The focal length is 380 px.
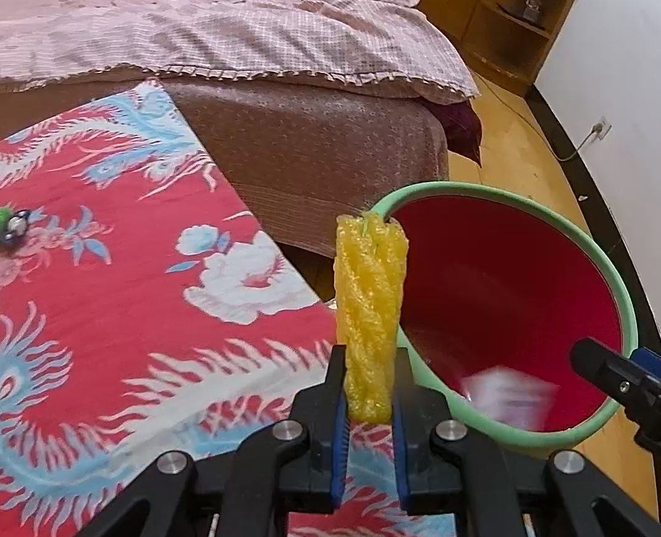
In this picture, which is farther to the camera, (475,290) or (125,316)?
(475,290)

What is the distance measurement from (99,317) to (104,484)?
0.277 feet

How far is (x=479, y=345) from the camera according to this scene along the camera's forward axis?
0.43 metres

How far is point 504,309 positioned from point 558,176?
1.38m

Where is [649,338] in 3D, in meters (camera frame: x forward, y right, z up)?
(0.838, 0.958, -0.226)

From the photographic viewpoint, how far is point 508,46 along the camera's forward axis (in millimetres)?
1910

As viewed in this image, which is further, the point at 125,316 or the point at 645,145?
the point at 645,145

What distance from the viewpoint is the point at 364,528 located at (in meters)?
0.13

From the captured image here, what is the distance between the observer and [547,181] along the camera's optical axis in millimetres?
1372

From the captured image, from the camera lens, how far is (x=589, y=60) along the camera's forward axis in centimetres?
127.6

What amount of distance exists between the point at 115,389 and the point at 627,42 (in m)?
1.84

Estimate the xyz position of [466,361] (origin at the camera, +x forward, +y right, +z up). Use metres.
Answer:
(0.445, 0.168, -0.118)

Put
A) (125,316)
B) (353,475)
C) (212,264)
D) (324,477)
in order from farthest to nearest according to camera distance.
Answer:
1. (212,264)
2. (125,316)
3. (353,475)
4. (324,477)

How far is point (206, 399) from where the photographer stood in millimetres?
158

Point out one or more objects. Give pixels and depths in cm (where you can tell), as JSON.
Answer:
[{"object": "yellow foam sleeve", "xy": [370, 312], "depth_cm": 11.2}, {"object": "small green toy", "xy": [4, 225]}, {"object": "pink cover", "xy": [181, 12], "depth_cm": 57.3}, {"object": "red floral cloth", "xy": [89, 320], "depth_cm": 17.0}]

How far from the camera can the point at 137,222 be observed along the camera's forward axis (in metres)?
0.21

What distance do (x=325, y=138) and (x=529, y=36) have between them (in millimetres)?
2075

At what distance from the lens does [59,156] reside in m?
0.24
